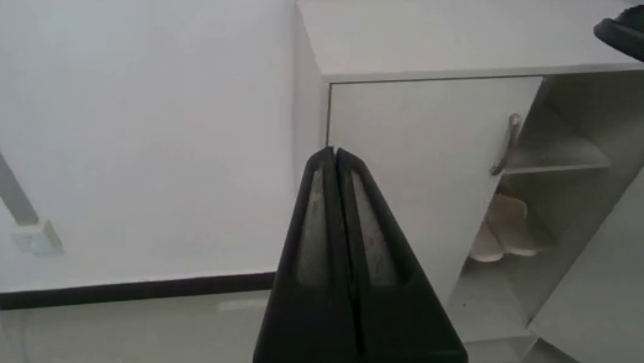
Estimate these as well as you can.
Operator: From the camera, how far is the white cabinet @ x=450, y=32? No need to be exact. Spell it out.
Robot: Five hundred sixty-eight millimetres.
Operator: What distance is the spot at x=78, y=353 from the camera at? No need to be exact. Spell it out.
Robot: One thousand two millimetres.
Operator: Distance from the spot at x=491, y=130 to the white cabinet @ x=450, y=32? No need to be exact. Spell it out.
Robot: One hundred forty-eight millimetres.
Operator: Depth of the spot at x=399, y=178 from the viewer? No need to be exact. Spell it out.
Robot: Five hundred eighty-three millimetres.
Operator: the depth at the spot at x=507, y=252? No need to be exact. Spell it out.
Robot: Eight hundred thirty-eight millimetres.
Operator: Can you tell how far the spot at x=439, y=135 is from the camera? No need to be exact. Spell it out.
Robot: Five hundred forty-two millimetres.
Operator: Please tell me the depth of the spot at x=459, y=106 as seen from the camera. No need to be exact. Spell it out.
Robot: Five hundred sixteen millimetres.
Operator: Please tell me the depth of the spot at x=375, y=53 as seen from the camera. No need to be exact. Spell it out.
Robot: Five hundred one millimetres.
